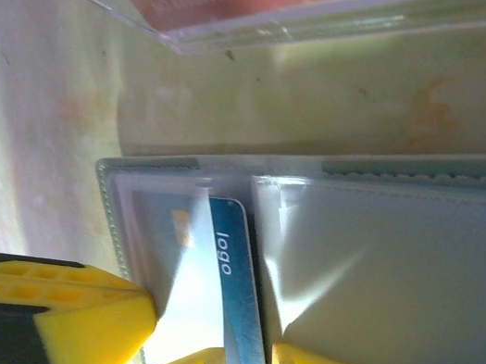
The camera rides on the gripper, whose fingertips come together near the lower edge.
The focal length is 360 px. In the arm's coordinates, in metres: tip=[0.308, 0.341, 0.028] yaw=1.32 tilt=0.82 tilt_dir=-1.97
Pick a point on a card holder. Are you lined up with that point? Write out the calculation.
Card holder: at (406, 277)
Where the gripper would land if it went straight down: (258, 357)
Error right in the image ≈ 0.032 m
Error up in the image ≈ 0.033 m
Image right, in the arm's axes = (cos(yaw), sin(yaw)) = (cos(1.32), sin(1.32)) = (0.248, 0.969)
Image up, in the arm's axes = (-sin(yaw), cos(yaw)) = (-0.969, 0.248)
Move = error right * image right + error up * image up = 0.032 * (0.248, 0.969) + 0.033 * (-0.969, 0.248) = (-0.024, 0.039) m
New position = tip + move = (0.308, 0.341) + (-0.024, 0.039) = (0.284, 0.380) m
Distance to move = sqrt((-0.024)^2 + 0.039^2) = 0.046 m
Lined up (within 0.02 m)? 0.046 >= 0.02, so no
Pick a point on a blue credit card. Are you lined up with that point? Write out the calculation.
Blue credit card: at (235, 268)
Where the gripper would land if it went straight down: (258, 357)
Error right in the image ≈ -0.007 m
Error up in the image ≈ 0.024 m
Image right, in the arm's axes = (cos(yaw), sin(yaw)) = (cos(1.32), sin(1.32)) = (0.248, 0.969)
Image up, in the arm's axes = (-sin(yaw), cos(yaw)) = (-0.969, 0.248)
Move = error right * image right + error up * image up = -0.007 * (0.248, 0.969) + 0.024 * (-0.969, 0.248) = (-0.025, -0.001) m
New position = tip + move = (0.308, 0.341) + (-0.025, -0.001) = (0.283, 0.340) m
Distance to move = sqrt((-0.025)^2 + (-0.001)^2) = 0.025 m
Lined up (within 0.02 m)? 0.025 >= 0.02, so no
